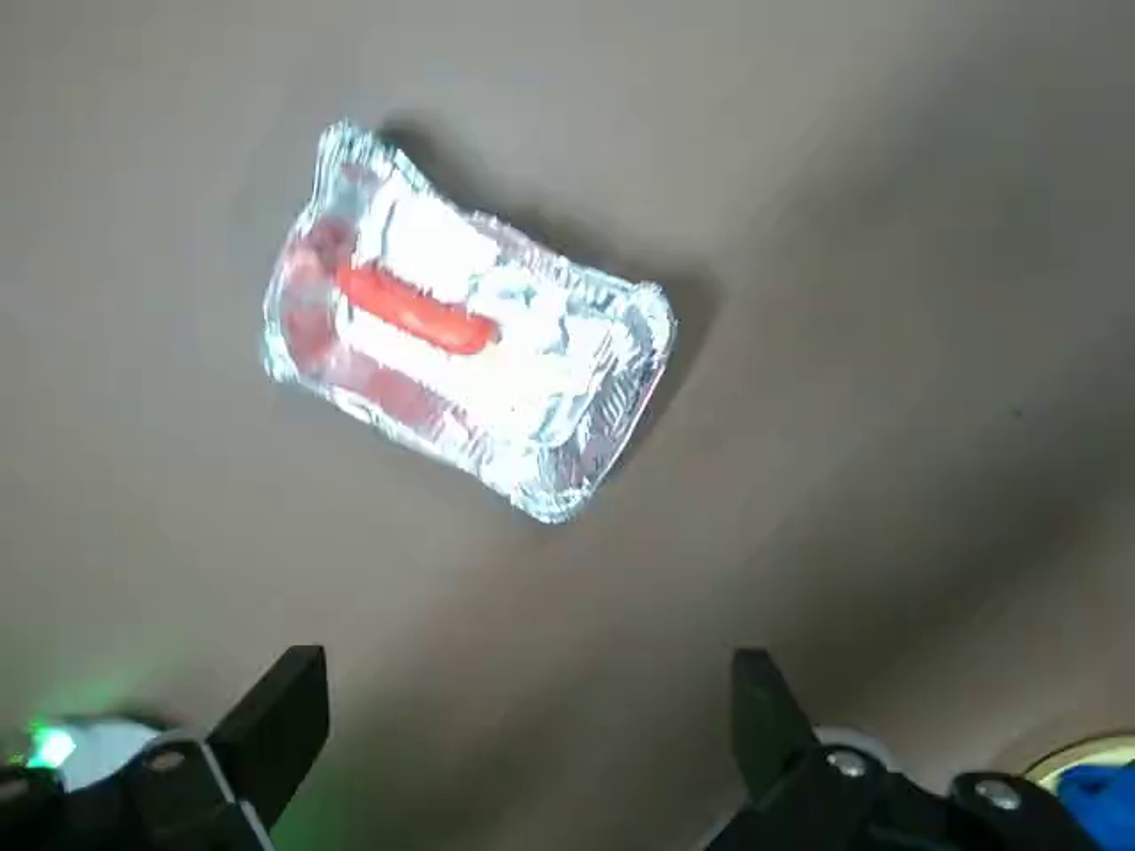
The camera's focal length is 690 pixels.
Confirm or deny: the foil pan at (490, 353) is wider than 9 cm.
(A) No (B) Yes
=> (B) Yes
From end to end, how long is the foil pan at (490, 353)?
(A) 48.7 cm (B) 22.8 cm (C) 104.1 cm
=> (B) 22.8 cm
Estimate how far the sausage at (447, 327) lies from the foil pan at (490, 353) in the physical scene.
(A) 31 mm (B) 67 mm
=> (A) 31 mm
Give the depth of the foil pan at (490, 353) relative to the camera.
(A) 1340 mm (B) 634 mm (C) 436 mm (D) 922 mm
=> (C) 436 mm
